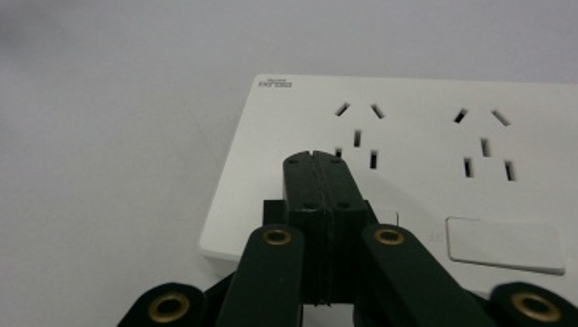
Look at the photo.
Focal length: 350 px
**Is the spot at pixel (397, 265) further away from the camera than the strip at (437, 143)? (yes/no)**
no

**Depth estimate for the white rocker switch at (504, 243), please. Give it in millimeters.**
101 mm

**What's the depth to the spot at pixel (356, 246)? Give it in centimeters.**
8.0 cm

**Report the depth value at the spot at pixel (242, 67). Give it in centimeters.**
19.6 cm

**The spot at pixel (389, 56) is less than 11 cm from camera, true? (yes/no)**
no

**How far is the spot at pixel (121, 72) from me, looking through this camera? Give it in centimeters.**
20.7 cm

